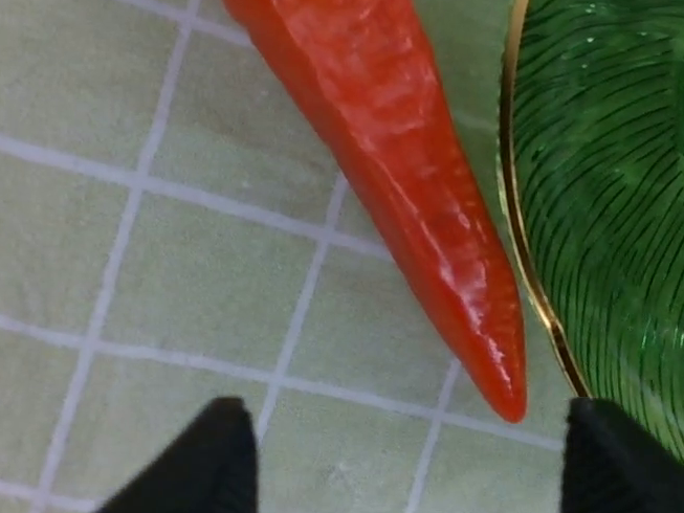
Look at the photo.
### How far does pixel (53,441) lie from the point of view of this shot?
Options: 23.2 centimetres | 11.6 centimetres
23.2 centimetres

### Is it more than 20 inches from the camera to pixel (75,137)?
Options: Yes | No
No

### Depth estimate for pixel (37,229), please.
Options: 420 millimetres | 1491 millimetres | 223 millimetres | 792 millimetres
223 millimetres

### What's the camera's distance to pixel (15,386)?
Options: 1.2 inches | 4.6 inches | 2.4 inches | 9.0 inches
9.0 inches

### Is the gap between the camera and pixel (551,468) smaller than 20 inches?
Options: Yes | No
Yes

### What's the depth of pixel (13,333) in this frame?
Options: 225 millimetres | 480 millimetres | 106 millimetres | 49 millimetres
225 millimetres

